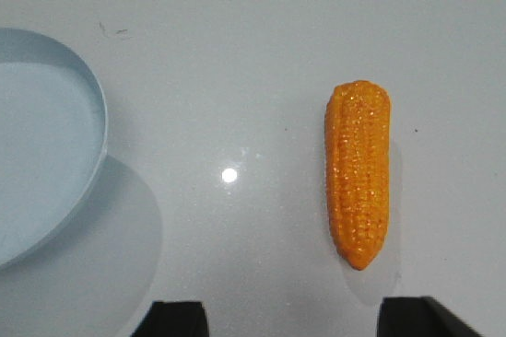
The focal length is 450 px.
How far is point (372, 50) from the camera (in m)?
0.383
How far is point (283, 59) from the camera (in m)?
0.386
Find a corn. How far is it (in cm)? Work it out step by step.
Position in the image: (359, 170)
Opposite edges: (325, 174), (389, 175)
Size in pixels = √((389 - 325)² + (175 - 174)²) = 64 px
Real size ≈ 4.1 cm
Depth = focal length · real size / size in pixels = 450 · 4.1 / 64 = 28.8 cm
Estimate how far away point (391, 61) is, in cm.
37.5
